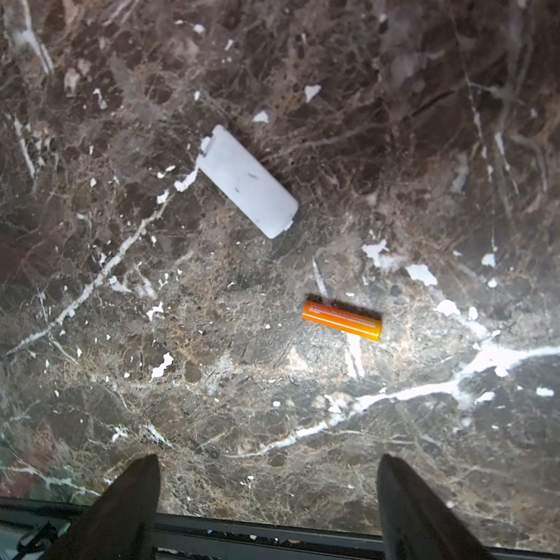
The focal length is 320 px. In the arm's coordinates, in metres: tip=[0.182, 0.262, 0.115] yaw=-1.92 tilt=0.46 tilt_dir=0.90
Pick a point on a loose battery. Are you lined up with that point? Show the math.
Loose battery: pixel (341, 321)
Going straight down, the gripper lands at: (337, 334)
Error right in the picture ≈ 0.002 m
Error up in the picture ≈ 0.007 m
Picture right, in the arm's axes = (cos(yaw), sin(yaw)) = (cos(-1.92), sin(-1.92)) = (-0.342, -0.940)
Picture up, in the arm's axes = (-sin(yaw), cos(yaw)) = (0.940, -0.342)
Move = error right × picture right + error up × picture up = 0.002 × (-0.342, -0.940) + 0.007 × (0.940, -0.342) = (0.006, -0.004) m
Target = tip + move = (0.182, 0.262) + (0.006, -0.004) = (0.188, 0.258) m
Length of the move = √(0.006² + (-0.004)²) = 0.007 m
Lined up (within 0.02 m)? 0.007 < 0.02, so yes
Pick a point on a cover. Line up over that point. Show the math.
Cover: pixel (247, 181)
Going straight down, the gripper lands at: (337, 334)
Error right in the picture ≈ -0.055 m
Error up in the picture ≈ 0.074 m
Picture right, in the arm's axes = (cos(yaw), sin(yaw)) = (cos(-1.92), sin(-1.92)) = (-0.342, -0.940)
Picture up, in the arm's axes = (-sin(yaw), cos(yaw)) = (0.940, -0.342)
Move = error right × picture right + error up × picture up = -0.055 × (-0.342, -0.940) + 0.074 × (0.940, -0.342) = (0.088, 0.026) m
Target = tip + move = (0.182, 0.262) + (0.088, 0.026) = (0.270, 0.288) m
Length of the move = √(0.088² + 0.026²) = 0.092 m
Already lined up (within 0.02 m)? 0.092 ≥ 0.02, so no
